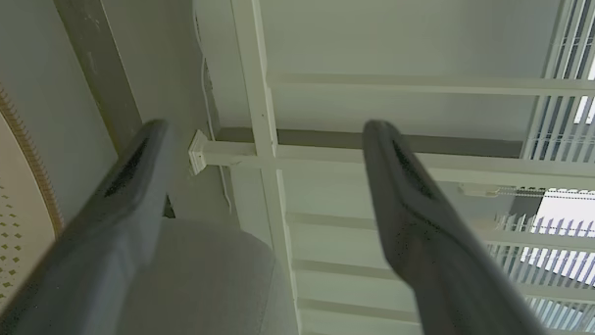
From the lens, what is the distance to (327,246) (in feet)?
4.325

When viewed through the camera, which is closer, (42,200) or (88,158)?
(42,200)

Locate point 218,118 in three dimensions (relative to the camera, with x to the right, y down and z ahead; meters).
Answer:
(-0.200, -0.125, 1.195)

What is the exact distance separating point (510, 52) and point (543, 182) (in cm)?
29.2

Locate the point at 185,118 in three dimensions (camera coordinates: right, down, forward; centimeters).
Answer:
(-23.1, -10.2, 97.4)

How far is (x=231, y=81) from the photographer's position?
44.21 inches

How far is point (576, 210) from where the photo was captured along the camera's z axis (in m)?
1.144

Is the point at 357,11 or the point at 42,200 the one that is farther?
the point at 357,11

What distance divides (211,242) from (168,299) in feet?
0.371

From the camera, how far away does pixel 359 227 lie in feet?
3.820

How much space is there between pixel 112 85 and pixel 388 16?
60.4cm

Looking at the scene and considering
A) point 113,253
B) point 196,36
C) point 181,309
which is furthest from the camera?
point 196,36

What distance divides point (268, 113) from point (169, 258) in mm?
336

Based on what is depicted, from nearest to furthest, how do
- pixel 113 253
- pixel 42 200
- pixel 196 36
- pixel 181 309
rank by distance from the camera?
pixel 113 253 → pixel 42 200 → pixel 181 309 → pixel 196 36

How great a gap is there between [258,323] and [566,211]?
32.05 inches

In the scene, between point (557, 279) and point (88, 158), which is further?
point (557, 279)

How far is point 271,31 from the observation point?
108.4 centimetres

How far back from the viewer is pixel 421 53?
1.083 meters

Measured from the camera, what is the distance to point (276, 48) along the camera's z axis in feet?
3.655

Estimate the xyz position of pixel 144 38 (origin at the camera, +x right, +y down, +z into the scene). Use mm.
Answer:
(-257, -216, 771)

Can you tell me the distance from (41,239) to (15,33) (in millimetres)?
277

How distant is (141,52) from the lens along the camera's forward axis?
768 millimetres

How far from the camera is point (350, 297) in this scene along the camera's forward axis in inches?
55.81
